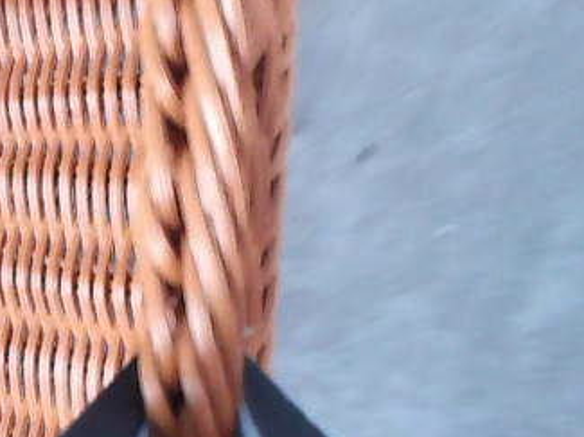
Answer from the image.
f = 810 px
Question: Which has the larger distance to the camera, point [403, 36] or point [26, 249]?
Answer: Point [403, 36]

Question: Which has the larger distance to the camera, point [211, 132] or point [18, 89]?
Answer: Point [18, 89]

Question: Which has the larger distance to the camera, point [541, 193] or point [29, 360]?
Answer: Point [541, 193]

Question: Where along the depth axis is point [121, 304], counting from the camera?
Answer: 17.8 cm

